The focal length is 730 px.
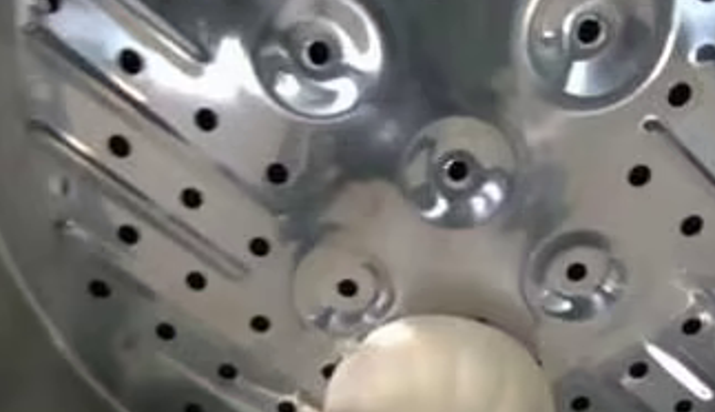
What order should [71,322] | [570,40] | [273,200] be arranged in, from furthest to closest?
[71,322]
[273,200]
[570,40]

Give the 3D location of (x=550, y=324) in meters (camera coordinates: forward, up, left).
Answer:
(0.230, -0.038, -0.063)

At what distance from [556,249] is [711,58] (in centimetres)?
6.8

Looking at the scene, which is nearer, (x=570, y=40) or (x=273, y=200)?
(x=570, y=40)

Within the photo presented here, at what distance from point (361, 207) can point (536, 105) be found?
0.06 m

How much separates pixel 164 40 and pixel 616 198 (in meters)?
0.14

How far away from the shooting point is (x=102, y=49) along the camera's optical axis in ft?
0.67

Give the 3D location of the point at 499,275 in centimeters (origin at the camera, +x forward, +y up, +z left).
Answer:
(22.5, -2.2, -4.5)

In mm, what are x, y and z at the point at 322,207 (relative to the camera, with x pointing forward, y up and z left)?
(220, -1, 10)

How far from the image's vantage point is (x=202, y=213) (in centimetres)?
22.2

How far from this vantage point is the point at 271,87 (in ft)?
0.67

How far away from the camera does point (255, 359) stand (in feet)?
0.80

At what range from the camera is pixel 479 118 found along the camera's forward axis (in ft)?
0.68

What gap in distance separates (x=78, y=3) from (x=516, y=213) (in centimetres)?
13.4

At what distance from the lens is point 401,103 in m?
0.20

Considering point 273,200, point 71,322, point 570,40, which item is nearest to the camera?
point 570,40

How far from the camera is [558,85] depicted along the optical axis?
0.658 ft

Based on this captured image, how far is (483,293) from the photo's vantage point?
228 mm

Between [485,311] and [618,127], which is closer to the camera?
[618,127]

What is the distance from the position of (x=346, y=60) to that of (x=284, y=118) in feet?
0.08

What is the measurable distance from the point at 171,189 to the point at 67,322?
0.203 ft

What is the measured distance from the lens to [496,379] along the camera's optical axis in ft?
0.69
